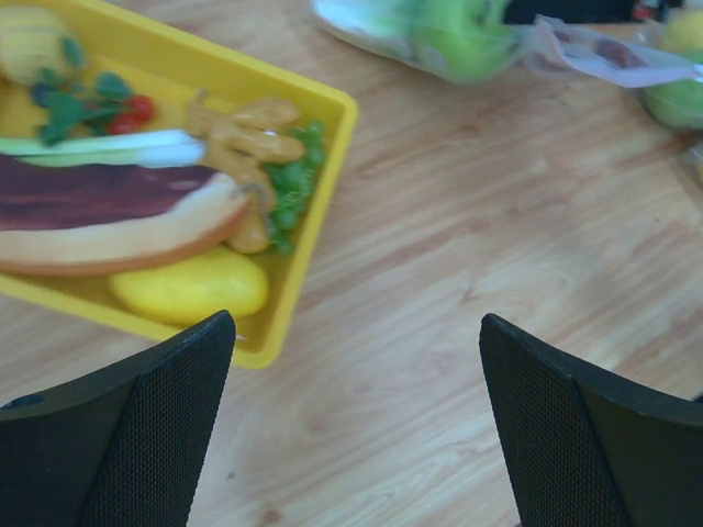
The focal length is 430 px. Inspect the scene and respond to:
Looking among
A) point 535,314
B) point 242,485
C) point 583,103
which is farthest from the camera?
point 583,103

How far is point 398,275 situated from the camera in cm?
41.3

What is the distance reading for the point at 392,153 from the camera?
17.35 inches

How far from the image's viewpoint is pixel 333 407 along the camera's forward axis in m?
0.38

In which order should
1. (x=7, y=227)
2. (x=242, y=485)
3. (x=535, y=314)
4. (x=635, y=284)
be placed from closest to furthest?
(x=7, y=227), (x=242, y=485), (x=535, y=314), (x=635, y=284)

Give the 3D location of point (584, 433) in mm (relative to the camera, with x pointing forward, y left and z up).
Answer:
(82, -44, -32)

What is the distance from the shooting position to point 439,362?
0.40 meters

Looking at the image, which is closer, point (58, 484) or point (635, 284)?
point (58, 484)

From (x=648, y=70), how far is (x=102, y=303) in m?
0.42

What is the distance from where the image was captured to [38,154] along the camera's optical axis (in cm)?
34.2

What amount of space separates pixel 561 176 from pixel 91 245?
0.46 metres

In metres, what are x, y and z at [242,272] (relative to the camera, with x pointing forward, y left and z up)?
(0.335, 0.091, -0.005)

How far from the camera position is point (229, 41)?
1.419ft

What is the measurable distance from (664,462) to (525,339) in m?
0.05

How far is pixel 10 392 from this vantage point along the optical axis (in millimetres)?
329

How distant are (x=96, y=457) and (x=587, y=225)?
0.50m

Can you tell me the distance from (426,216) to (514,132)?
15.2 cm

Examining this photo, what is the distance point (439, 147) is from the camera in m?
0.45

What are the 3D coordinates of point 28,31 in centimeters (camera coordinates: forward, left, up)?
(33.7, 26.2, 18.7)

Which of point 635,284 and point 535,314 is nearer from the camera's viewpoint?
point 535,314

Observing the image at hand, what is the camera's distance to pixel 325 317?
391mm

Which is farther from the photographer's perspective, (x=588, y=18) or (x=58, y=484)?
(x=588, y=18)
